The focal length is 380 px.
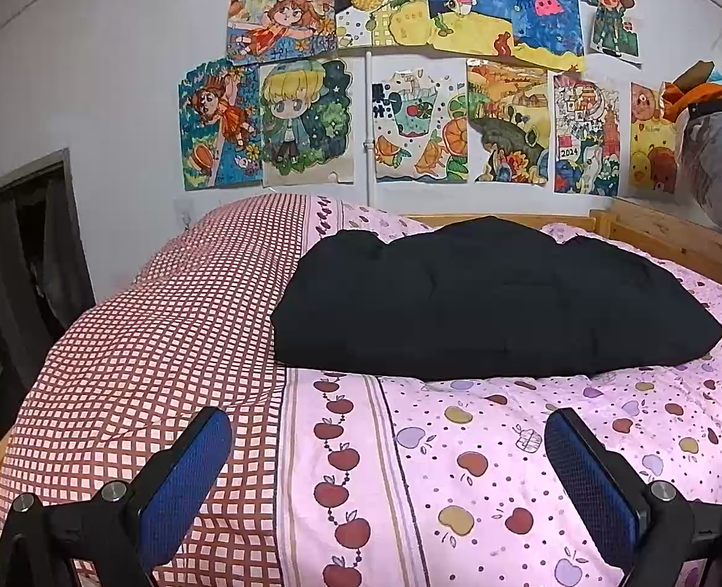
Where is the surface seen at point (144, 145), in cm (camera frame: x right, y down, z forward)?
(-66.8, -45.1, 95.9)

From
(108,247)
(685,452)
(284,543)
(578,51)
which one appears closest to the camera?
(284,543)

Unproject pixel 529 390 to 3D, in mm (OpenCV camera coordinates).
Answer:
(145, 83, 296)

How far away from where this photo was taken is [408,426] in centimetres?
24.6

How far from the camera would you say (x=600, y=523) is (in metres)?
0.062

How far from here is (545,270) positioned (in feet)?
1.158

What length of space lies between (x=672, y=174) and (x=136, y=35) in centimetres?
186.5

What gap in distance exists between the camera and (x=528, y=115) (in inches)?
36.62

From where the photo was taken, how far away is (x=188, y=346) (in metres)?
0.316

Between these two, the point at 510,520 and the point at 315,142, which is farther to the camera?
the point at 315,142

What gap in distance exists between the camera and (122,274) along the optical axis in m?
1.113

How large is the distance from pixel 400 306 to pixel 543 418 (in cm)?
15.0

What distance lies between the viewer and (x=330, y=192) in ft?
3.354

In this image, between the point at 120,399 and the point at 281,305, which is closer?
the point at 120,399

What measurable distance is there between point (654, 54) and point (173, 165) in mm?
1629

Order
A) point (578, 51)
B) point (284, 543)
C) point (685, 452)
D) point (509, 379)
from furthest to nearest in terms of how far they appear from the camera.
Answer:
point (578, 51) > point (509, 379) > point (685, 452) > point (284, 543)

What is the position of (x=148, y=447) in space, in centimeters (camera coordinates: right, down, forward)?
(-14.5, 10.1, 21.1)

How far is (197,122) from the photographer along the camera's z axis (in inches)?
36.94

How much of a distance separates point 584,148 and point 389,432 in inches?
44.13

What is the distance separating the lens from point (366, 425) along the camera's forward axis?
0.804 feet

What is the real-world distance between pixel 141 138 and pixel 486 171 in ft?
3.408

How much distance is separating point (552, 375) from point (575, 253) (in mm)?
194

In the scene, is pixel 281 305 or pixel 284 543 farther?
pixel 281 305
